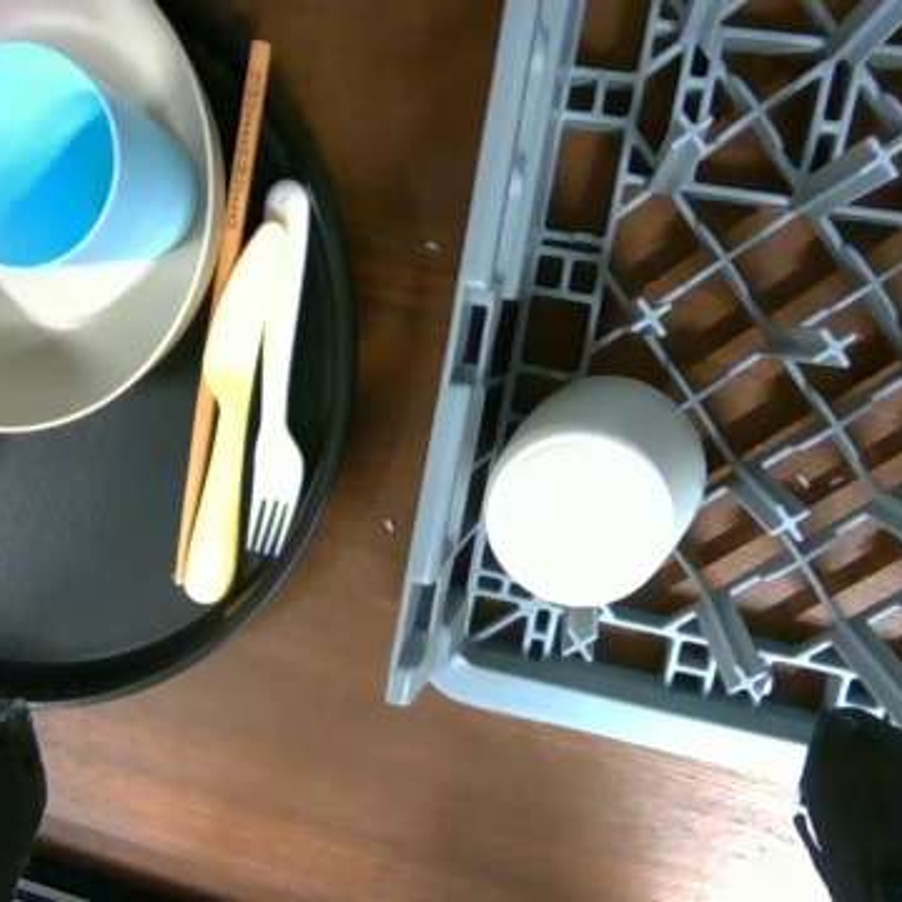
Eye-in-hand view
Prompt: pointing line of jaws within 30 mm of the cream cup near 595,492
Response: No

Prompt: How should I move, left or right, to get my gripper in line with the grey dishwasher rack near 682,702?
Response: Right

Prompt: Tell me the along-axis distance from the gripper's tips to the grey dishwasher rack near 682,702.
Response: Approximately 189 mm

